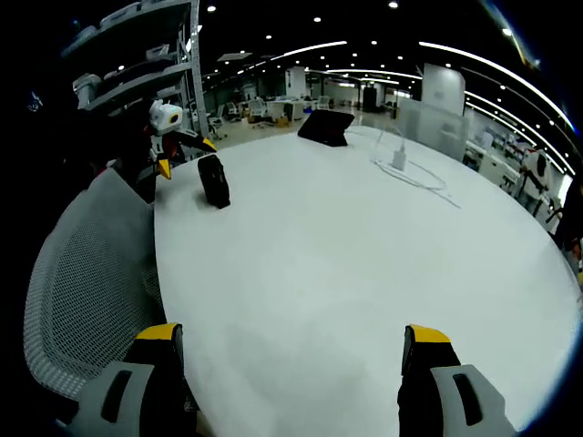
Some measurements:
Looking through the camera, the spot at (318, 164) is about 18.5 inches away.
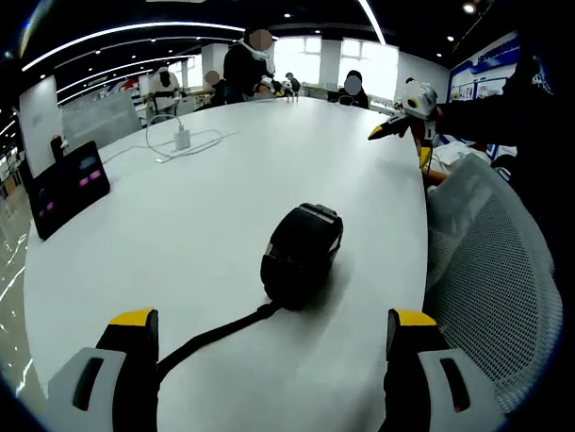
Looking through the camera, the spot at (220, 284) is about 7.7 inches away.
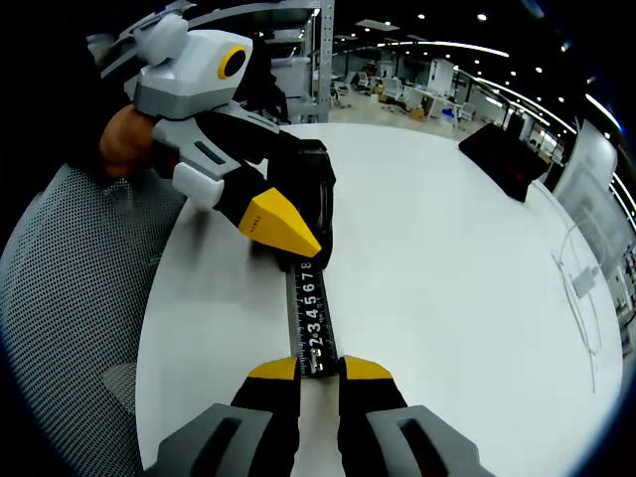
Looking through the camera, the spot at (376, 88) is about 118.9 inches away.
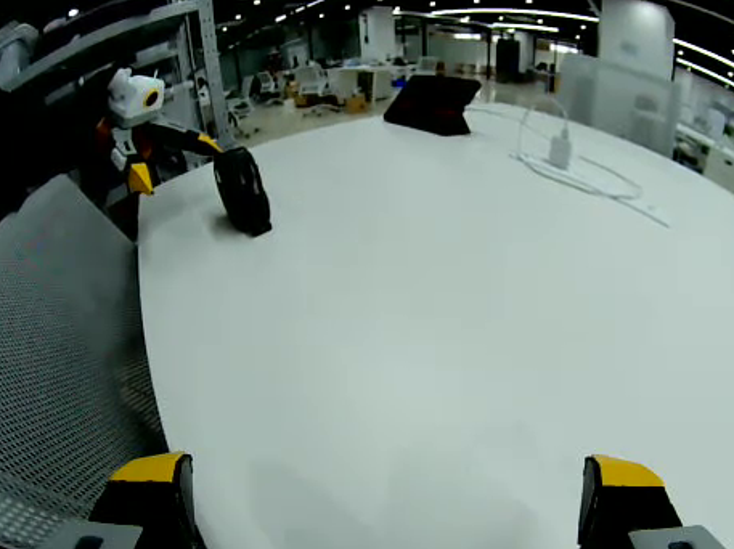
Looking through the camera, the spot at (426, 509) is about 5.1 inches away.
